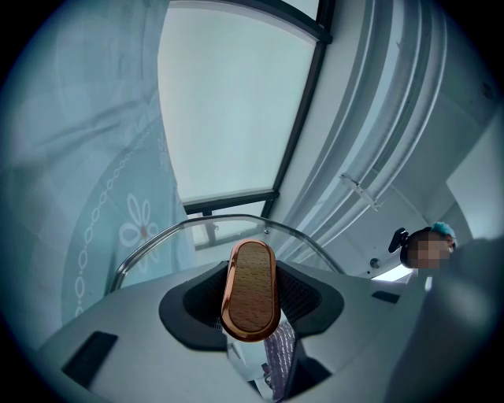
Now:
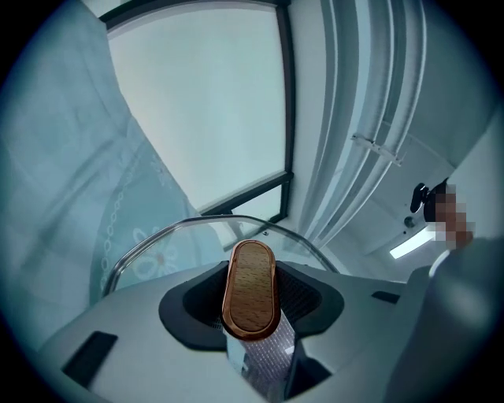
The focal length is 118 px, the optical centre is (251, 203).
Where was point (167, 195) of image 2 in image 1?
[161, 175]
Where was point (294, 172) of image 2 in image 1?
[281, 193]
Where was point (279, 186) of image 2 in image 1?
[263, 202]
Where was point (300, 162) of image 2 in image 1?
[288, 185]
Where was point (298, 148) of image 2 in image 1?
[290, 172]
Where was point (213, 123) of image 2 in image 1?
[223, 125]
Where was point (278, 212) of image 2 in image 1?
[254, 227]
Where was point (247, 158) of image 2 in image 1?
[242, 167]
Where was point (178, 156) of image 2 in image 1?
[179, 142]
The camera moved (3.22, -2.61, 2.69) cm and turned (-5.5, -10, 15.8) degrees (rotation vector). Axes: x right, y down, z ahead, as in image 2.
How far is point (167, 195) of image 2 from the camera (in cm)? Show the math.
In image 1: (161, 175)
Lens distortion: too large to triangulate
Estimated depth ≈ 38.9 cm
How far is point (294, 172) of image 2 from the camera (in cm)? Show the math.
In image 1: (281, 193)
Lens distortion: small
Corrected for the turn = (281, 193) rotated by (5.5, 10, -15.8) degrees = (299, 169)
Disparity in x = 299 - 294 = 5 px, too small to triangulate
Estimated depth ≈ 134.2 cm
